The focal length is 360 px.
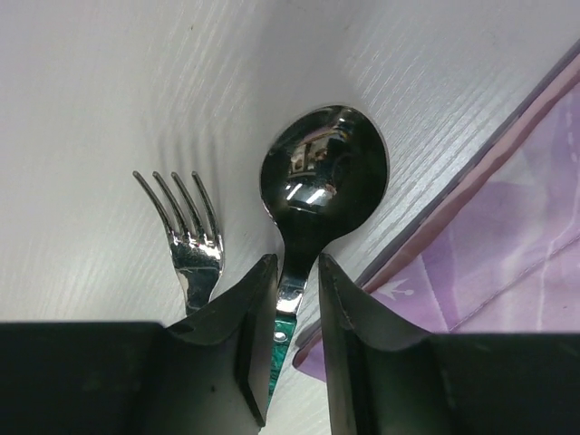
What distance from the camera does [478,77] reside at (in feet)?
0.34

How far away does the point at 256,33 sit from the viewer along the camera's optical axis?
10.5cm

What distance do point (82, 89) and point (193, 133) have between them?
4.1cm

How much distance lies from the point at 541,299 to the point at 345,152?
102 mm

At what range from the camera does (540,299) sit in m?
0.14

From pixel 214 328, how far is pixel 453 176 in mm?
92

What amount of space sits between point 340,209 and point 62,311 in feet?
0.55

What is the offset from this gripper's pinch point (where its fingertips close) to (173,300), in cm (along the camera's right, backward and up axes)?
(-6.1, -2.5, -2.1)

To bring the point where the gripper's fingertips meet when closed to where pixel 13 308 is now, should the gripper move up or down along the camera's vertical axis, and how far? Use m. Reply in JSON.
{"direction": "down", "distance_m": 0.032}

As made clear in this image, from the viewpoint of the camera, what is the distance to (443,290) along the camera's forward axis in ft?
0.47

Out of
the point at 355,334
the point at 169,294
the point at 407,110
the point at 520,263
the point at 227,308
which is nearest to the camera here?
the point at 355,334

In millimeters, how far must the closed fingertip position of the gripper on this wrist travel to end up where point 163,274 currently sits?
65

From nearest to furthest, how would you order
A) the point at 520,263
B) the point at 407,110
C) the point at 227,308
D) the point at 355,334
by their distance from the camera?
1. the point at 355,334
2. the point at 227,308
3. the point at 407,110
4. the point at 520,263

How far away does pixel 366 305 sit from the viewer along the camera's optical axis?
0.297 ft

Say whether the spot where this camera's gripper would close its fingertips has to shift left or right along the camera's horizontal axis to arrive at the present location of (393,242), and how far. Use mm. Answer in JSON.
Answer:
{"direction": "right", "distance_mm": 38}

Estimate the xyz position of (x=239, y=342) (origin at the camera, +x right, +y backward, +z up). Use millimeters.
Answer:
(-11, -71, -25)

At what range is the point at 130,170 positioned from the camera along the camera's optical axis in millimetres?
137

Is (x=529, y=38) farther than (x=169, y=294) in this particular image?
No

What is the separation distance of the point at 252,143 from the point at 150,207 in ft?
0.18

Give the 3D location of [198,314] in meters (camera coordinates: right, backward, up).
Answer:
(-0.023, -0.085, -0.023)

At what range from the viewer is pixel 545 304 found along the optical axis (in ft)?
0.47

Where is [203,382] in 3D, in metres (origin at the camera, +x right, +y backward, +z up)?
(-0.014, -0.053, -0.025)

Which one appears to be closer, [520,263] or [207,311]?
[207,311]

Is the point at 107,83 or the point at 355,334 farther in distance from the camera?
the point at 107,83

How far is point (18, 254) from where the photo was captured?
17.2 cm

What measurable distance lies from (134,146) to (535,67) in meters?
0.13

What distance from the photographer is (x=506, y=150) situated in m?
0.11
